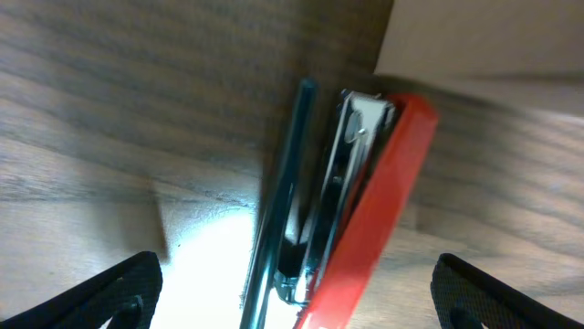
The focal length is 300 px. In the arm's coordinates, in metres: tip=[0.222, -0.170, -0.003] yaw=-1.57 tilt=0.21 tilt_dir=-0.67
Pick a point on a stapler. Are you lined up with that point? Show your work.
Stapler: pixel (317, 270)
Going straight down, the gripper lands at: (291, 269)
Offset right in the image ≈ 0.007 m
Offset up in the image ≈ 0.004 m
Image right, in the arm's axes = (cos(yaw), sin(yaw)) = (cos(-1.57), sin(-1.57)) = (0.001, -1.000)
Image up, in the arm's axes = (-sin(yaw), cos(yaw)) = (1.000, 0.001)
Move = offset right × image right + offset up × image up = 0.007 × (0.001, -1.000) + 0.004 × (1.000, 0.001) = (0.004, -0.007) m
Target = tip + move = (0.222, -0.170) + (0.004, -0.007) = (0.226, -0.177) m
Length of the move = √(0.004² + (-0.007)²) = 0.008 m
Lined up (within 0.02 m)? 0.008 < 0.02, so yes
